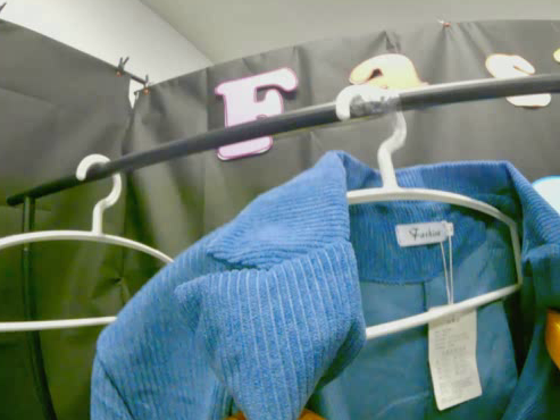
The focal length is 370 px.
Tell me the distance from the camera to the blue corduroy jacket seen at (x=260, y=316). (Unit: metres) No need to be exact.

~0.13 m

Say the depth of the spot at pixel (x=269, y=238). (Unit: metres) No need to be exact.

~0.15 m

Which one's further back, the spot at pixel (x=156, y=389) or the spot at pixel (x=416, y=156)?

the spot at pixel (x=416, y=156)

